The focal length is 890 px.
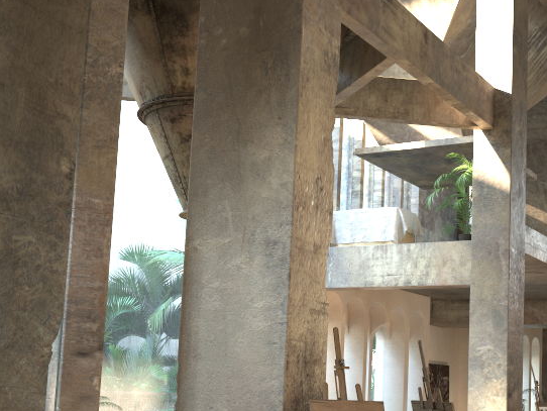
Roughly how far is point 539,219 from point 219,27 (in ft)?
68.6

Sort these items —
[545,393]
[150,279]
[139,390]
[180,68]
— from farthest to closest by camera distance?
[150,279] > [139,390] > [545,393] > [180,68]

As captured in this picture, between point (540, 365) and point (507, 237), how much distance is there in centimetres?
1604

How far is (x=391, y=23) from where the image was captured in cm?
1079

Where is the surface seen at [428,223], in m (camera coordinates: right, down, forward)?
(3.88, 0.46, 22.05)

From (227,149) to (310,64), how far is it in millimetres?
993

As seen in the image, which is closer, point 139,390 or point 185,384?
point 185,384

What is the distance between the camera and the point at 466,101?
1272 centimetres

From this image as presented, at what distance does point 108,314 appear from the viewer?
5178 centimetres

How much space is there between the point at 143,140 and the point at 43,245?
157 ft

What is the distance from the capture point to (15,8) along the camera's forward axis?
951 centimetres

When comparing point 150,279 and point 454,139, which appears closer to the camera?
point 454,139

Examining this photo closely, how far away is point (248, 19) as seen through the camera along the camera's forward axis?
7.73m

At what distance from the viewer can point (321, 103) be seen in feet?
24.8

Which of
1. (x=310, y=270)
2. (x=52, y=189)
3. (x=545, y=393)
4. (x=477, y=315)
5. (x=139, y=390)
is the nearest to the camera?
(x=310, y=270)

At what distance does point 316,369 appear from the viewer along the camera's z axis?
23.6ft

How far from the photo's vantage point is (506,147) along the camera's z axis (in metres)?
13.5

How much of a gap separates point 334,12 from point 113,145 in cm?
222

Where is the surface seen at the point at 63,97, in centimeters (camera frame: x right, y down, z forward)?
(-227, -116, 994)

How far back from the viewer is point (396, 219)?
15.4m

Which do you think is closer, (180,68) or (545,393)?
(180,68)

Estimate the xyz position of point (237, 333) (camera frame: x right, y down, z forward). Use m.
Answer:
(-0.29, 1.04, 7.16)

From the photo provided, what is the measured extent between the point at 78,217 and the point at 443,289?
1298 centimetres
